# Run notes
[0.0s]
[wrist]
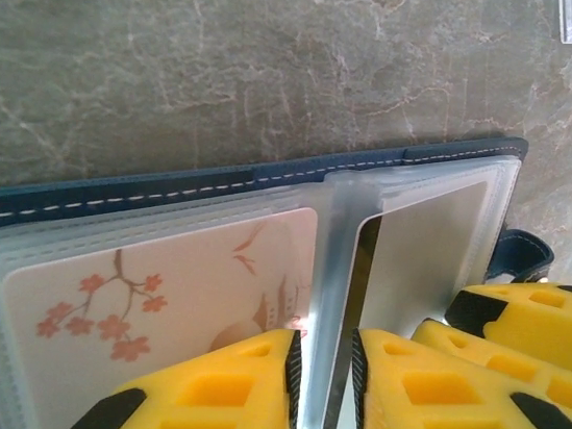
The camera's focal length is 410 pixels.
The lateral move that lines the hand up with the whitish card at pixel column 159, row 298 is 3 centimetres left.
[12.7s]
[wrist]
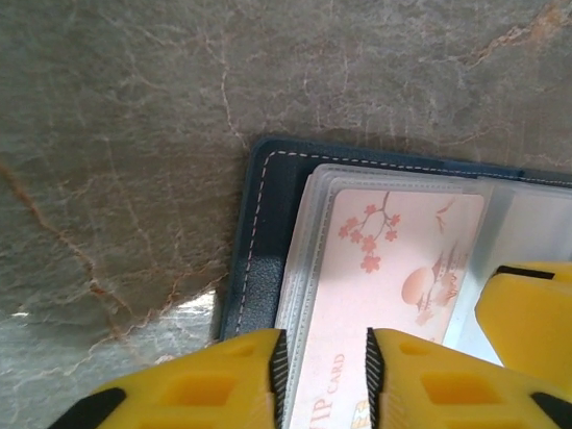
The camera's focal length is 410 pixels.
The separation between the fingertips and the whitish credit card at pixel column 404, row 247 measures 4 centimetres.
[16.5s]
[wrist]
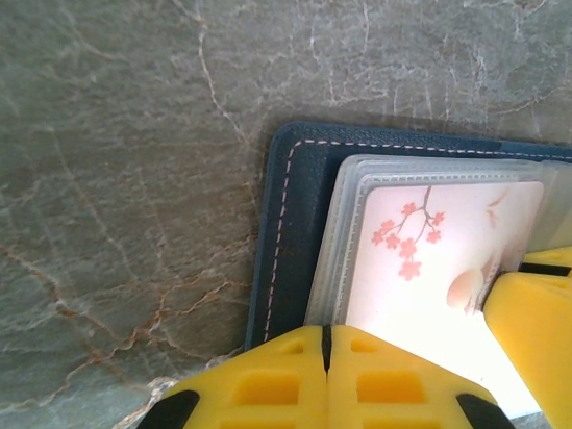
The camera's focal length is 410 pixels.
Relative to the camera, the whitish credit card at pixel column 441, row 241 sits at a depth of 10 centimetres.
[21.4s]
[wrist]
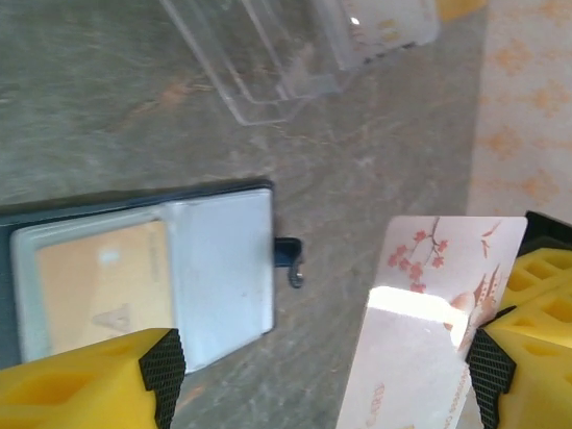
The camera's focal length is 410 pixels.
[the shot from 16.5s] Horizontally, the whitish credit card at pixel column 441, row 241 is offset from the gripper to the right.
